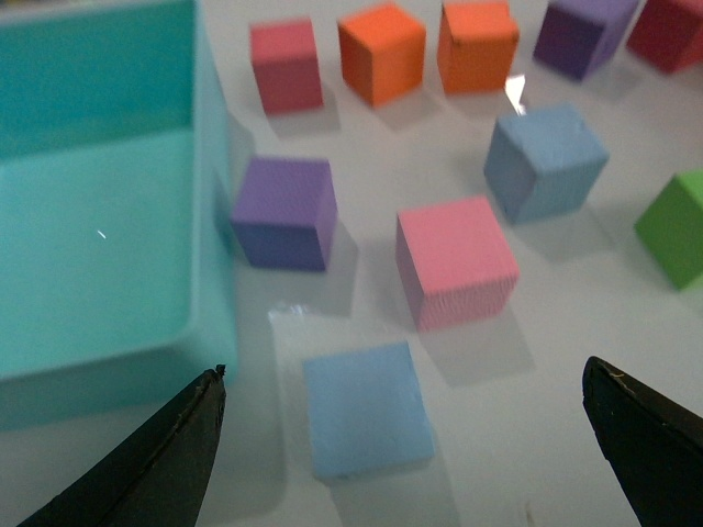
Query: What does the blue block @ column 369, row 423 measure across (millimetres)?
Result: 57 millimetres
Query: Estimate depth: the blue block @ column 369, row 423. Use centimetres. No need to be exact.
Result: 22 centimetres
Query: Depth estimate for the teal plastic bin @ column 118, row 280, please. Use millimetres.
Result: 344 millimetres
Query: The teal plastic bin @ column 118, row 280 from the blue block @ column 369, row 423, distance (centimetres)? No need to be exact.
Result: 24 centimetres
